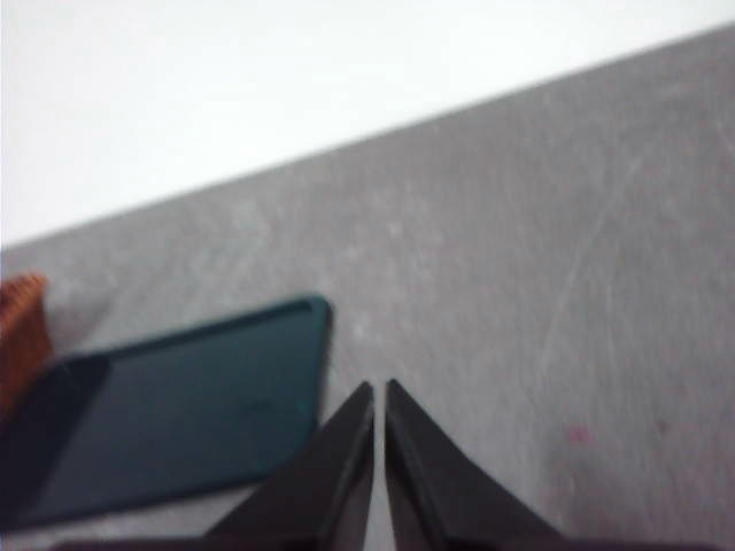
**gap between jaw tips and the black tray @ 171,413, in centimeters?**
I estimate 27.9 centimetres.

